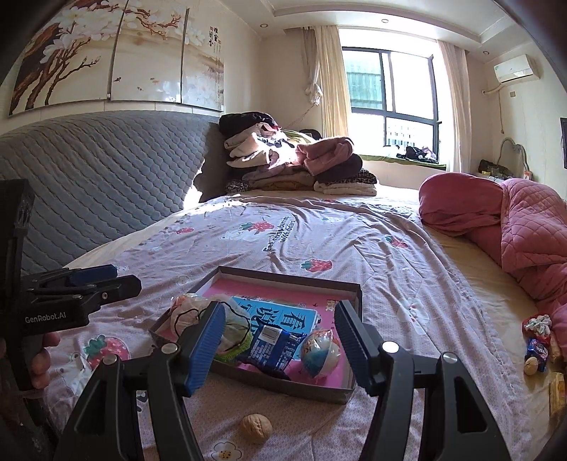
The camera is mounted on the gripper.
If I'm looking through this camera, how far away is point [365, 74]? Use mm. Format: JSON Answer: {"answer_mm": 2442}
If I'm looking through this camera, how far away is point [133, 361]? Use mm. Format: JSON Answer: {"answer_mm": 64}
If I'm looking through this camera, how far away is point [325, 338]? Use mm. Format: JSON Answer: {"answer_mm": 238}
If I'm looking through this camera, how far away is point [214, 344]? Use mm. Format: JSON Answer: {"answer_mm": 94}
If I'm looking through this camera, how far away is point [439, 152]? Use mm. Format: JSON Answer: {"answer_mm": 2499}
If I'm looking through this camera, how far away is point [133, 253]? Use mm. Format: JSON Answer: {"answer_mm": 563}
